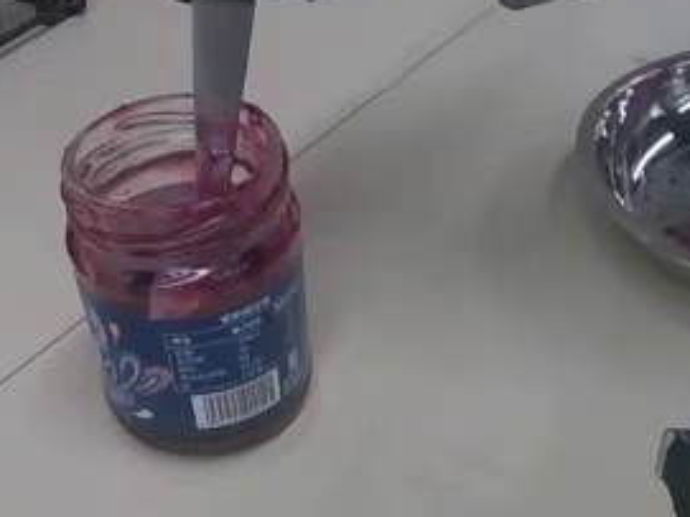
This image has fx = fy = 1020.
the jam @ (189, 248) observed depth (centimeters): 22.4
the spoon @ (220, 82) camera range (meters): 0.234
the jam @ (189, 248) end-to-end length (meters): 0.090
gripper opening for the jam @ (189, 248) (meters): 0.053
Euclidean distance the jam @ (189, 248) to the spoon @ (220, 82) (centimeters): 4.2
